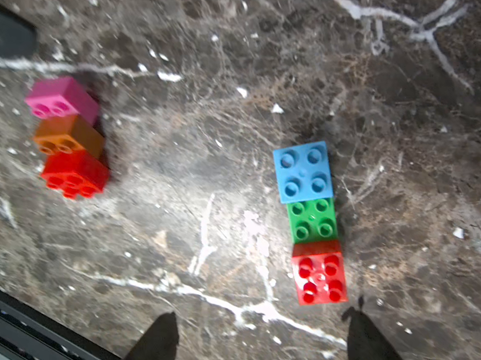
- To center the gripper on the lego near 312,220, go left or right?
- right
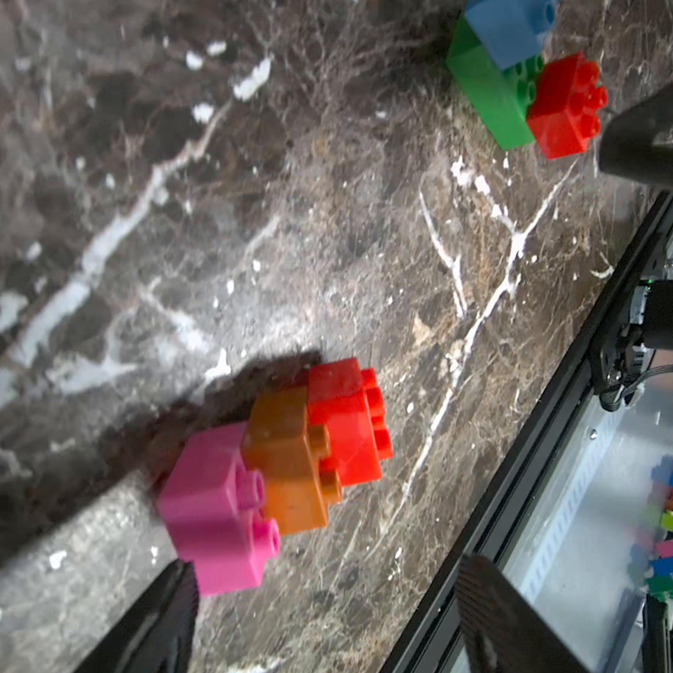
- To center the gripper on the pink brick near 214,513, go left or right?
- left
